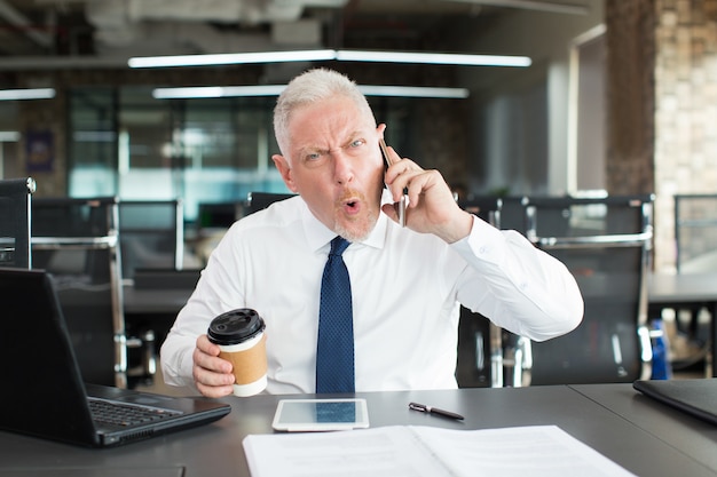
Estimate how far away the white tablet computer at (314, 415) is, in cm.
112.2
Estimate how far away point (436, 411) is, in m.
1.15
